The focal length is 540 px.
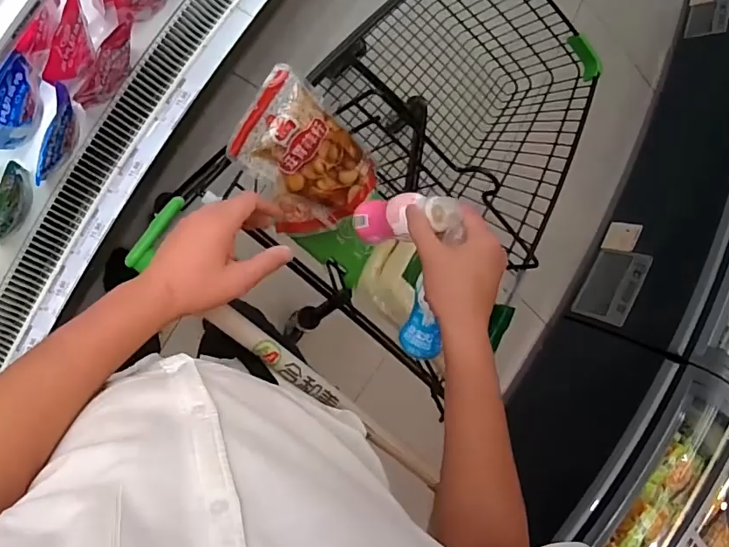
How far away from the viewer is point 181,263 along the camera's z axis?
481 millimetres

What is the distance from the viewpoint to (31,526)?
239mm

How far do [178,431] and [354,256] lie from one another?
0.568 m

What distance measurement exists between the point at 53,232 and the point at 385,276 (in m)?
0.627

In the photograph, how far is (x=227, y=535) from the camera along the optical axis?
26.1 centimetres

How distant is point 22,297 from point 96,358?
2.139 ft

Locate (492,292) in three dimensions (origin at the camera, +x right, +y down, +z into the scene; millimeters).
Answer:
(129, 15, 532)

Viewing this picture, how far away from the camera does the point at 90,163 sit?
0.908 m

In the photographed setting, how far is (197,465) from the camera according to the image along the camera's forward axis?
11.71 inches

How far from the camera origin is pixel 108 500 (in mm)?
267

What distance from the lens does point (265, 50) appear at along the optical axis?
1.626 metres

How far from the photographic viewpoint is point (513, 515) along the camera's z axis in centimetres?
46.0

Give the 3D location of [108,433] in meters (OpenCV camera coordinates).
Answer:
(-0.183, 0.115, 0.346)

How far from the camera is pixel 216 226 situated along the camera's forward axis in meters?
0.504

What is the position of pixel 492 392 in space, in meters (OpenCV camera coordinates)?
(0.127, 0.108, 0.504)

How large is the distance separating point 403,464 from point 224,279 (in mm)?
345
